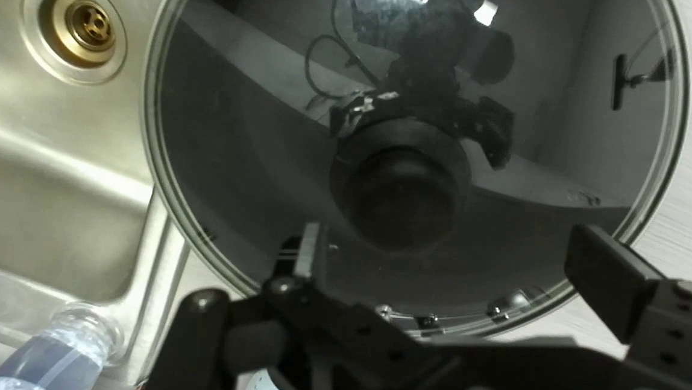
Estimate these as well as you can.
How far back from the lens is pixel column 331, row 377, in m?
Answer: Approx. 0.096 meters
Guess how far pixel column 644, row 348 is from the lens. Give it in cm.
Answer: Approx. 8.6 centimeters
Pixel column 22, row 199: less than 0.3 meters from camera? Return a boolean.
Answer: False
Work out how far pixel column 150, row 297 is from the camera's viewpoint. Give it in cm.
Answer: Approx. 42.0 centimeters
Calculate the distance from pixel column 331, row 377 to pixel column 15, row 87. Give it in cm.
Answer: Approx. 47.9 centimeters
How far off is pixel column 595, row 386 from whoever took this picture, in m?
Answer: Approx. 0.084 meters
